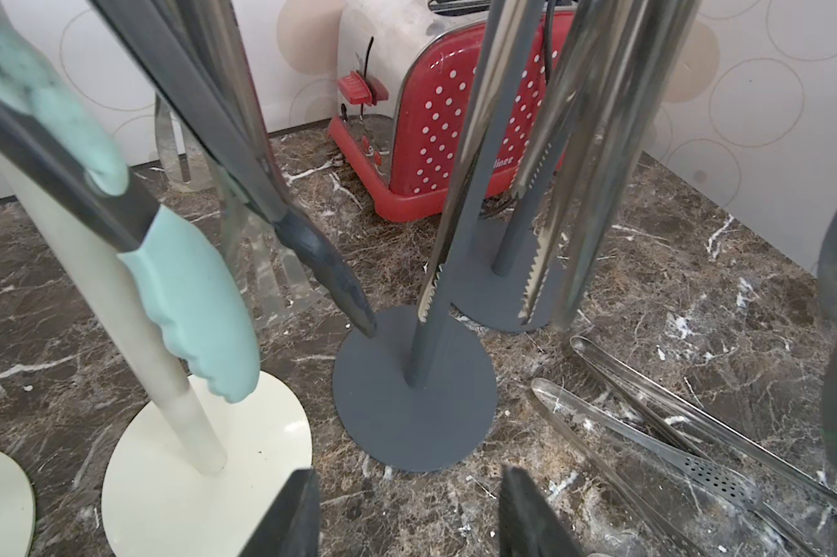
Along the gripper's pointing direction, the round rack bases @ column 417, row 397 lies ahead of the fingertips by 20.4 cm.
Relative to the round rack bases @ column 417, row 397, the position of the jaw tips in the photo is lower.
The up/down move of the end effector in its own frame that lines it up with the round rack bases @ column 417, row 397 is 17.6 cm down.
